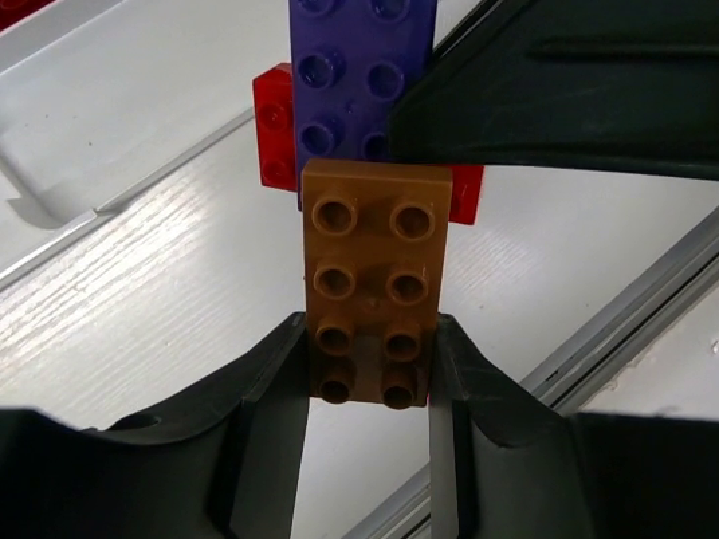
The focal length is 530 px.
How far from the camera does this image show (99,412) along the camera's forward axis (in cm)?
28.7

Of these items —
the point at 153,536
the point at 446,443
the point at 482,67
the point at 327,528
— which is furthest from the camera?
the point at 327,528

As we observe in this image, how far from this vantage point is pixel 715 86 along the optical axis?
9.8 centimetres

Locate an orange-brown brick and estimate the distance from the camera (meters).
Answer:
(373, 263), 0.122 meters

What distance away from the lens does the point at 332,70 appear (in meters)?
0.115

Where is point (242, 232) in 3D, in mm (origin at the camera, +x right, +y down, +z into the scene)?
(-64, -20, 292)

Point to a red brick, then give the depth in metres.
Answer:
(274, 129), 0.140 metres

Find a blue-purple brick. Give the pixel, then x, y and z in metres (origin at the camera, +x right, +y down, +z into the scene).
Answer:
(350, 48), at (-0.002, -0.048, 0.114)

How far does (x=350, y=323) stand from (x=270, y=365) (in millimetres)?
29

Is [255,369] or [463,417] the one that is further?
[255,369]

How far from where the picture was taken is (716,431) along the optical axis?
0.106ft

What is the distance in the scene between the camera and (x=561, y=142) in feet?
0.357

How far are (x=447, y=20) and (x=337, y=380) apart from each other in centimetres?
25.1

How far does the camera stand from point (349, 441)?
32.4 centimetres

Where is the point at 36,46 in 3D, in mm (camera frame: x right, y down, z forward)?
(-153, -106, 254)

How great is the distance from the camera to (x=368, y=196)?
0.379 ft

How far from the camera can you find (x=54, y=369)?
279 millimetres

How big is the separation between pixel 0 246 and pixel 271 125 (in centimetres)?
19.7

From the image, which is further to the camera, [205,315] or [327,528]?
[327,528]

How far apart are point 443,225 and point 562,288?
0.852ft
